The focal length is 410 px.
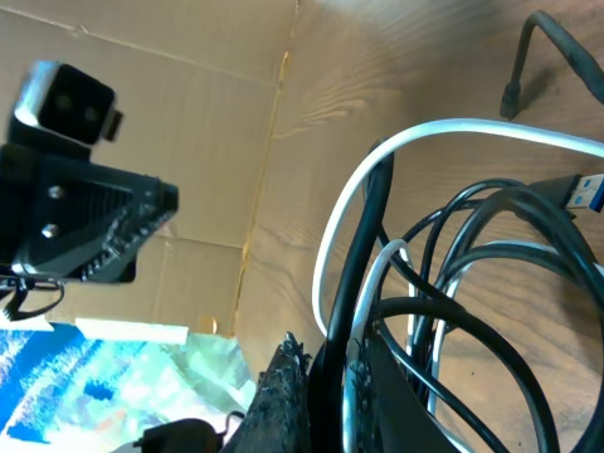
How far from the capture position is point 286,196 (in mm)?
724

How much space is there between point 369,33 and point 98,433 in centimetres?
97.4

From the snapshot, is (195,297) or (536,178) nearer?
(536,178)

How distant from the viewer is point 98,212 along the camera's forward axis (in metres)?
0.212

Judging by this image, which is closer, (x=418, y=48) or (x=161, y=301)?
(x=418, y=48)

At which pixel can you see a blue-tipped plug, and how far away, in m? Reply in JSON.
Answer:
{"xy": [593, 189], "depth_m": 0.187}

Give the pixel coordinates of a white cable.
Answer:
(324, 253)

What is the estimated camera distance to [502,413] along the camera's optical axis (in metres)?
0.218

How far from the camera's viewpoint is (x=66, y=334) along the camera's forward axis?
875 mm

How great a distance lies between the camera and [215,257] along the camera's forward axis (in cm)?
94.7

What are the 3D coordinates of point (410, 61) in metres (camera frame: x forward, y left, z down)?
(0.384, -0.104, -0.158)

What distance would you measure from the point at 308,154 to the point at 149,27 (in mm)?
490

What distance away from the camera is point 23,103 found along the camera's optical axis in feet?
0.792

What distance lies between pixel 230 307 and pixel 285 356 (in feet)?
3.003

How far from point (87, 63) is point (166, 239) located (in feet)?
1.277

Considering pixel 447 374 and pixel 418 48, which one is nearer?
pixel 447 374

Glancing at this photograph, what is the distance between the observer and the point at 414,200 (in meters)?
0.338

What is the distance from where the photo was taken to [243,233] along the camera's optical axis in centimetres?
95.9

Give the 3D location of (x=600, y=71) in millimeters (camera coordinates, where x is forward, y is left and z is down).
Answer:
(189, -144, -75)
